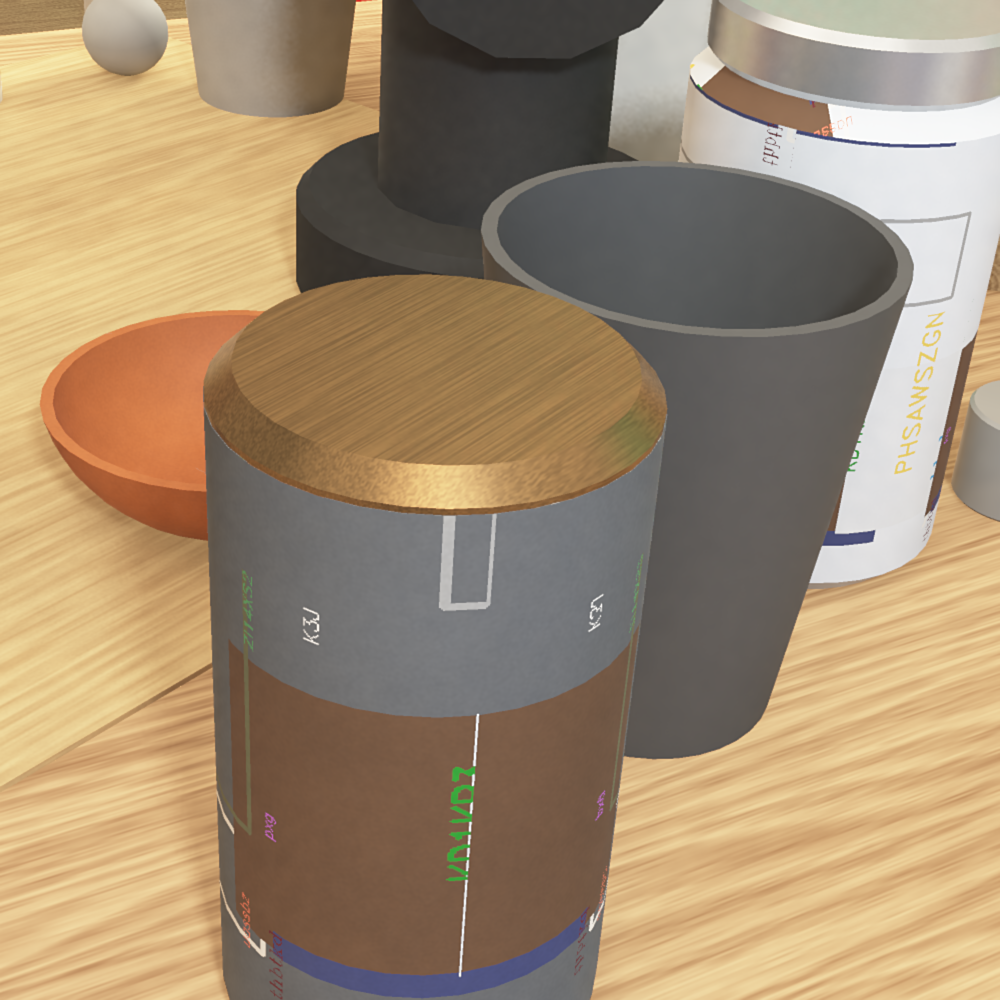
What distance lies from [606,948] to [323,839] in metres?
0.085

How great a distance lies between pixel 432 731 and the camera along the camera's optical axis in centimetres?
23.8

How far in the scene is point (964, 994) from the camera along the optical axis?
31.2 centimetres

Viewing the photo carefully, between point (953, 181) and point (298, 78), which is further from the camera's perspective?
point (298, 78)

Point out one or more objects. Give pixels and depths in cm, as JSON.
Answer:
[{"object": "can", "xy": [423, 636], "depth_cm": 23.0}, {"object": "ball", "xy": [125, 35], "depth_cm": 68.1}]

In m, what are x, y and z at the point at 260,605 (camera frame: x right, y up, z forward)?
(-0.033, -0.015, 0.238)

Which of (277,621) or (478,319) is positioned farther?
(478,319)

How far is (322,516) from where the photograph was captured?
0.223m

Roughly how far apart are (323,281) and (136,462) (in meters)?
0.100

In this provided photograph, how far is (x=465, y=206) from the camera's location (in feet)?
1.639

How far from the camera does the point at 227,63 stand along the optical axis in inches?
26.04

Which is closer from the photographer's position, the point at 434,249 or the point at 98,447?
the point at 98,447

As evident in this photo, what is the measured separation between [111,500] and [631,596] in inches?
7.30

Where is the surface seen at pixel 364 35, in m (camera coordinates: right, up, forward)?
(-0.061, 0.208, 0.773)

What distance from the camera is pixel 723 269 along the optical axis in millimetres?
371

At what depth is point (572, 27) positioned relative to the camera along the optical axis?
459 mm

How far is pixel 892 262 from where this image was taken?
0.332 metres

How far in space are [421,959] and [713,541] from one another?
10.3 cm
